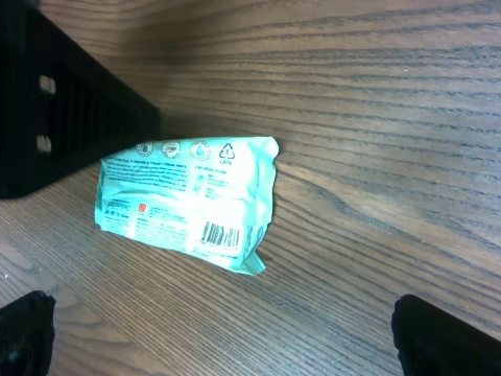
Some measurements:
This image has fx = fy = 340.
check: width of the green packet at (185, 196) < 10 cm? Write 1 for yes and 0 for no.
1
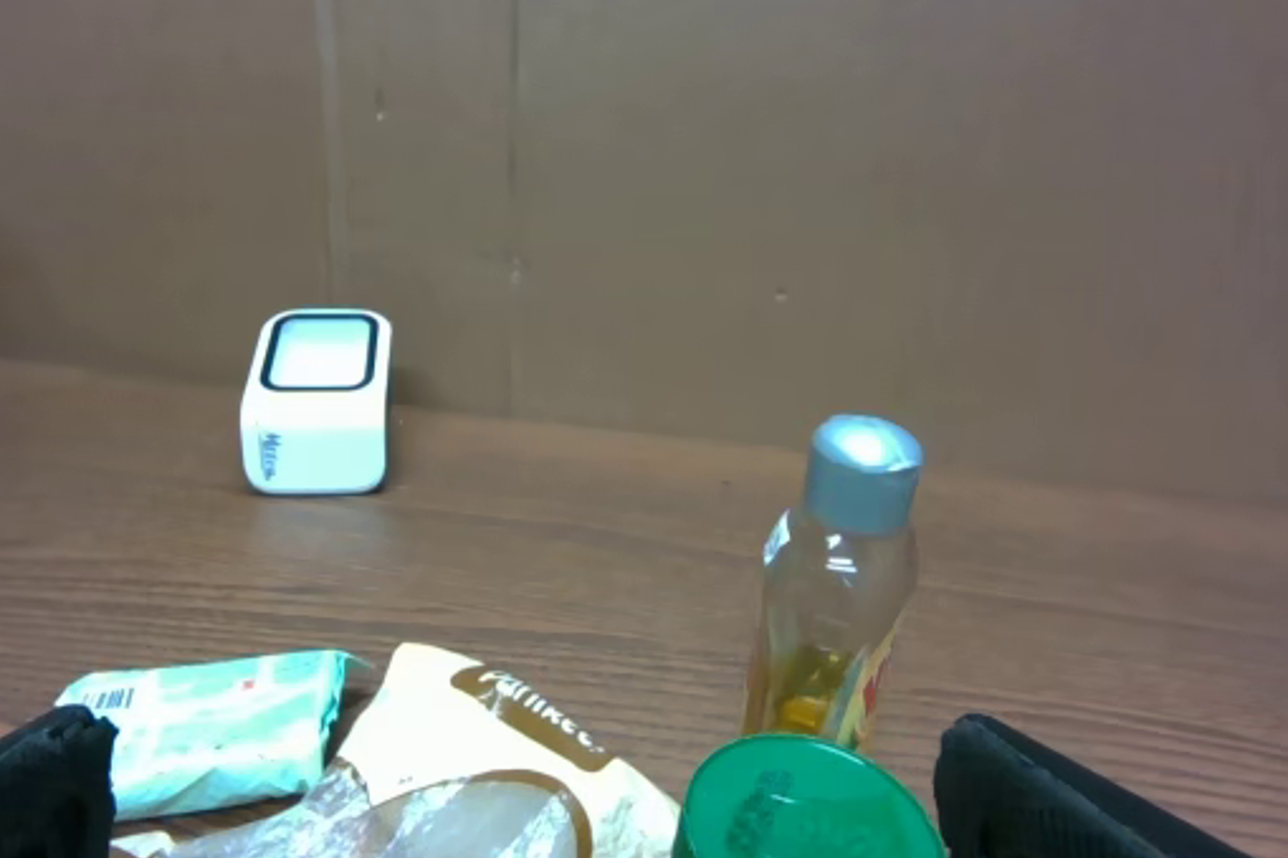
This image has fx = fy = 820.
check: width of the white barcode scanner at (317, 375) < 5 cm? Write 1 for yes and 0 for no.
0
